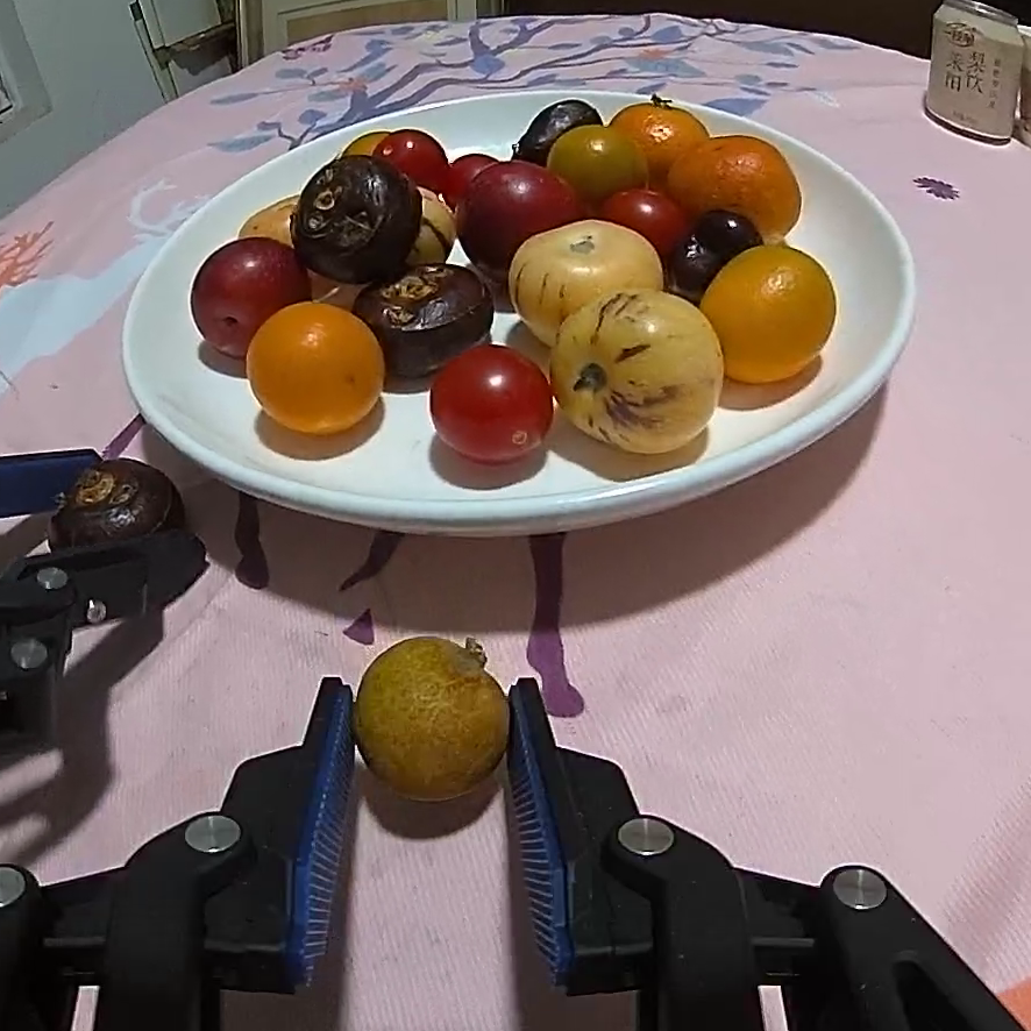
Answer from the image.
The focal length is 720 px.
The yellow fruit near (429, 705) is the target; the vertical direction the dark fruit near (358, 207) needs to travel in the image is down.
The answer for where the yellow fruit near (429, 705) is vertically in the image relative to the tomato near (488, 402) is down.
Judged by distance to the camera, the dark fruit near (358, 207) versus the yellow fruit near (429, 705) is farther.
